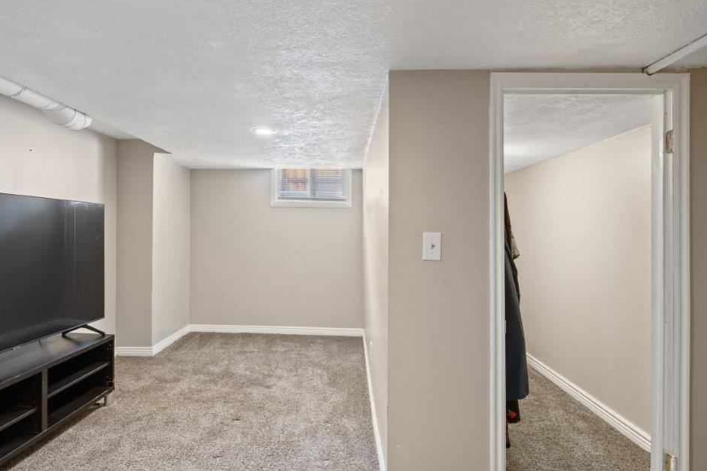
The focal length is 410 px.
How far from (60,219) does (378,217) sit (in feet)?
6.94

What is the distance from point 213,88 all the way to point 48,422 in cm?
218

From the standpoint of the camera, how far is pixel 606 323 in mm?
2982

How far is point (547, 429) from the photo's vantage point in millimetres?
2799

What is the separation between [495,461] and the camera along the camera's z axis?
1966mm

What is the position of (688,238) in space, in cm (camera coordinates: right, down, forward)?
(151, 1, 194)

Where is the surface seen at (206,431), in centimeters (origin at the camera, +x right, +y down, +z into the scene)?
(-96, 127, 261)

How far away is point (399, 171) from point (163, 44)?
1159 mm

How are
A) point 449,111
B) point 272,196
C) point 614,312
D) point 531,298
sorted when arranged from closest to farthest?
point 449,111
point 614,312
point 531,298
point 272,196

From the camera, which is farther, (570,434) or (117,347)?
(117,347)

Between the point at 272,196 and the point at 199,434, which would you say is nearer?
the point at 199,434

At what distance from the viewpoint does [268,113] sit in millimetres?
2581

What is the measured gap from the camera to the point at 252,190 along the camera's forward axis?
16.8ft

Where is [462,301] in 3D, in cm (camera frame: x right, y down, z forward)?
(51, 31, 197)

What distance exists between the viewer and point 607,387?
9.71 ft

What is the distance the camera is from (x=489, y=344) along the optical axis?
197cm

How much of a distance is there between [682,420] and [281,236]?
4099mm

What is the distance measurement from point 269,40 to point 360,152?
2.37m

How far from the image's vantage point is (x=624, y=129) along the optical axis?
2.66 meters

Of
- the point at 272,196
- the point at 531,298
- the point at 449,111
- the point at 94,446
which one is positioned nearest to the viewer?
the point at 449,111

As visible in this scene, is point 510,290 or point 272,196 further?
point 272,196

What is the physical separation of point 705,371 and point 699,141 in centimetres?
105

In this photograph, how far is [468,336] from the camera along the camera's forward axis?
1.97 m
